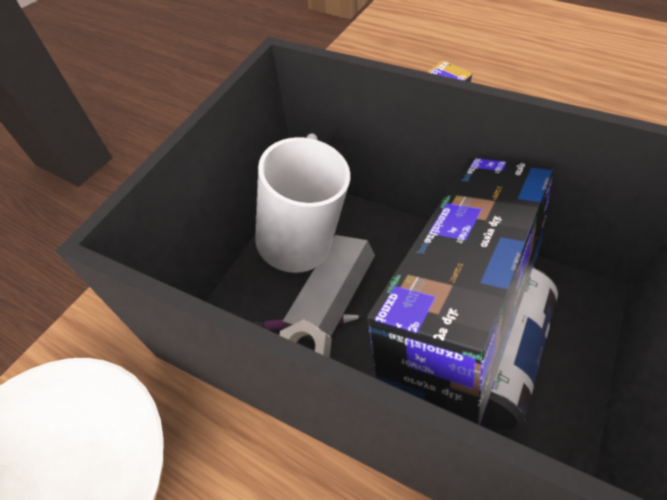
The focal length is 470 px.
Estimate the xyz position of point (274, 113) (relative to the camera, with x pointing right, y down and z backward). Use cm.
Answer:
(-5.8, -13.4, -46.0)

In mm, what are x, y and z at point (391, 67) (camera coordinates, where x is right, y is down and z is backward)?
(47, -149, -384)

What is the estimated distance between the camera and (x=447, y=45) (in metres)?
0.69

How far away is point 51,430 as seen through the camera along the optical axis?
0.39 meters

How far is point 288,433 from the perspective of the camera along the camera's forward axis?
386 mm

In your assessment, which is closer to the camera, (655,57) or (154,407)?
(154,407)

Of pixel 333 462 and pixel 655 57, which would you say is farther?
pixel 655 57

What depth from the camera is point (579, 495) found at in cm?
19.9

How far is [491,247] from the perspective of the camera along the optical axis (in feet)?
0.97

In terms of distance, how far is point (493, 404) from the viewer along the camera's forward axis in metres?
0.33

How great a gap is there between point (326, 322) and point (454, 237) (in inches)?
5.85

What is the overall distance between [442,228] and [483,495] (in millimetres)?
165

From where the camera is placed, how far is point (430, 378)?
0.27m

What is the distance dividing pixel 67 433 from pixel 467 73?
57.9 cm

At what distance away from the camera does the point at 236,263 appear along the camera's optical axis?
48.5 cm

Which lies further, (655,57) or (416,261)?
(655,57)

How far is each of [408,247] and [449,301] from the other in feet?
0.72
